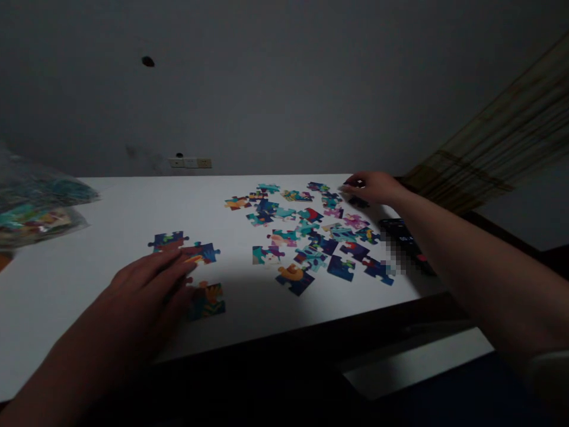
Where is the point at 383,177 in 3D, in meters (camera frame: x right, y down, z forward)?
(0.206, -0.100, 0.397)

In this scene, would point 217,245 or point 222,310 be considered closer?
point 222,310

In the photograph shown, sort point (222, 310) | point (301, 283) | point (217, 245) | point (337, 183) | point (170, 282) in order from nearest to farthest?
point (170, 282) < point (222, 310) < point (301, 283) < point (217, 245) < point (337, 183)

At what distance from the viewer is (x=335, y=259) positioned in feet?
1.078

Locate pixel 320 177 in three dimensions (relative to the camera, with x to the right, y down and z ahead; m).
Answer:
(0.106, -0.143, 0.556)

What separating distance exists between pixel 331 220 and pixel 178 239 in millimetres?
306

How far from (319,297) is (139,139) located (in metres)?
1.321

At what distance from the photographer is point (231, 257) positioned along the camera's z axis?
299 millimetres

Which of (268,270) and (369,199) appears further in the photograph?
(369,199)

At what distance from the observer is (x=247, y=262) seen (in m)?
0.297

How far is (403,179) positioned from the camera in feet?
6.559

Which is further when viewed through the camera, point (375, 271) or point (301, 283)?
point (375, 271)

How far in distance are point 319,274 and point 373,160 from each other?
1.946 m

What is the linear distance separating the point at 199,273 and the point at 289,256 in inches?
5.70

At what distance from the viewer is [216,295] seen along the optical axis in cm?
24.8

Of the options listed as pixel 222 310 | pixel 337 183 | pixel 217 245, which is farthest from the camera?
pixel 337 183

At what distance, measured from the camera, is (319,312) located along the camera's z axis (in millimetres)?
254

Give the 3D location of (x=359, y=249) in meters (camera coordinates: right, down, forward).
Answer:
(0.140, 0.090, 0.358)

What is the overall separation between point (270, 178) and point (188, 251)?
33.2 cm

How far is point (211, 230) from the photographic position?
13.23 inches

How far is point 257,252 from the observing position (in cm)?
31.3

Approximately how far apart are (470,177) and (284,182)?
1800 millimetres

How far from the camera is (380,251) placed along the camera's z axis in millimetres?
363
